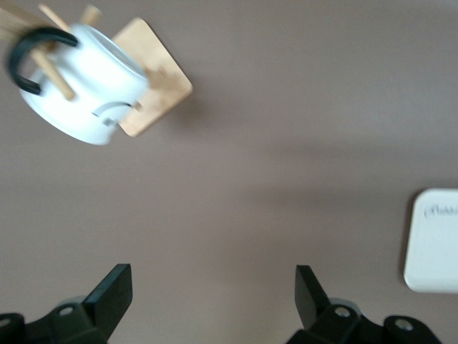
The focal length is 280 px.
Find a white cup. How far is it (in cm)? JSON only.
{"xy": [107, 80], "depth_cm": 26.4}
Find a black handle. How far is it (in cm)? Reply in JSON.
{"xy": [45, 34], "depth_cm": 22.7}
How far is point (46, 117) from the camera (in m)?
0.264
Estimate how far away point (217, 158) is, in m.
0.562
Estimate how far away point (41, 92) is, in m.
0.259
